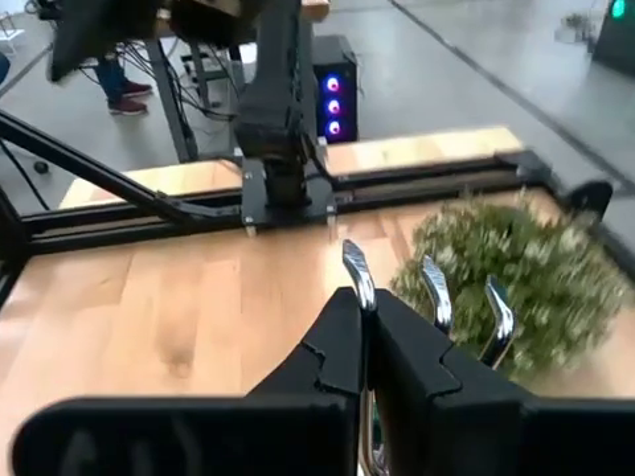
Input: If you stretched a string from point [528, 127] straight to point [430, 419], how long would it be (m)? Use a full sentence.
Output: The real-world distance between point [528, 127] and point [430, 419] is approximately 2.685 m.
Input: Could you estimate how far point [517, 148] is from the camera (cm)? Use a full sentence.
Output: Relative to the camera, point [517, 148] sits at a depth of 65.9 cm.
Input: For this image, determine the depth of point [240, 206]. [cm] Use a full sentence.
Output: The depth of point [240, 206] is 58.0 cm.
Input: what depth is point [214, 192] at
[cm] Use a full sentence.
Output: From where the picture was taken, point [214, 192] is about 61.3 cm away.
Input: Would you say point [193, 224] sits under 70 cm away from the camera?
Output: Yep
